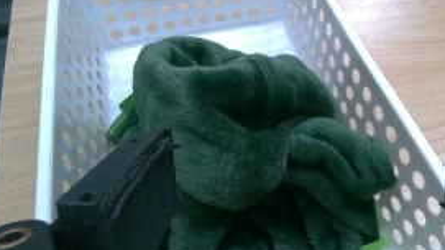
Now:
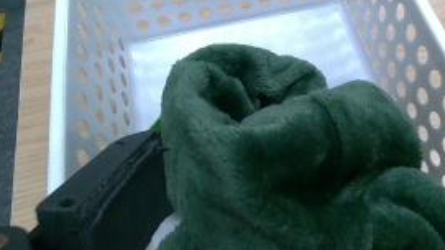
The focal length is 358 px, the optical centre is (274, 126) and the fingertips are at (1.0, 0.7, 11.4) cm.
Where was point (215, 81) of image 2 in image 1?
[176, 57]
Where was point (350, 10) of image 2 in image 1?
[290, 25]
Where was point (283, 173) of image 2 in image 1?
[221, 99]
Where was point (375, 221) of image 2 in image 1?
[292, 140]
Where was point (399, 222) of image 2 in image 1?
[312, 143]
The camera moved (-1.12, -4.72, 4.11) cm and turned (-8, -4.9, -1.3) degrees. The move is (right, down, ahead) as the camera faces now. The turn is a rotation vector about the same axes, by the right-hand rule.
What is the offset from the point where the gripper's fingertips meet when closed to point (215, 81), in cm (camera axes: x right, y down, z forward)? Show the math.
In image 1: (176, 57)
Lens distortion: small
Without the rotation = (176, 57) rotated by (8, 4.9, 1.3) degrees = (207, 3)
Parallax in y = 3 − 81 = -78 px
Pixels from centre = 3 − 126 = -123 px
Depth = (focal length × move down − pixels from centre × move ahead) / parallax = (358 × (-4.72) − (-123) × 4.11) / (-78) = (-1689.76 − (-505.53)) / (-78) = -1184.23 / (-78) = 15.2 cm
Right of the camera = (x − centre x) × depth / focal length = (215 − 274) × 15.2 / 358 = -2.5 cm
Down from the camera = (y − centre y) × depth / focal length = (81 − 126) × 15.2 / 358 = -1.9 cm
Offset = (right, down, depth) − fingertips = (-2.5, -1.9, 15.2) − (1.0, 0.7, 11.4) = (-3.5, -2.6, 3.8) cm
Between the fingers? no
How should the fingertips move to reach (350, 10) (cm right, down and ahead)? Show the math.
In image 1: (290, 25)
Lens distortion: small
Without the rotation = (290, 25) rotated by (8, 4.9, 1.3) degrees = (326, -32)
Parallax in y = -32 − 10 = -42 px
Pixels from centre = -32 − 126 = -158 px
Depth = (focal length × move down − pixels from centre × move ahead) / parallax = (358 × (-4.72) − (-158) × 4.11) / (-42) = (-1689.76 − (-649.38)) / (-42) = -1040.38 / (-42) = 24.8 cm
Right of the camera = (x − centre x) × depth / focal length = (350 − 274) × 24.8 / 358 = 5.3 cm
Down from the camera = (y − centre y) × depth / focal length = (10 − 126) × 24.8 / 358 = -8.0 cm
Offset = (right, down, depth) − fingertips = (5.3, -8.0, 24.8) − (1.0, 0.7, 11.4) = (4.3, -8.7, 13.4) cm
Between the fingers? no
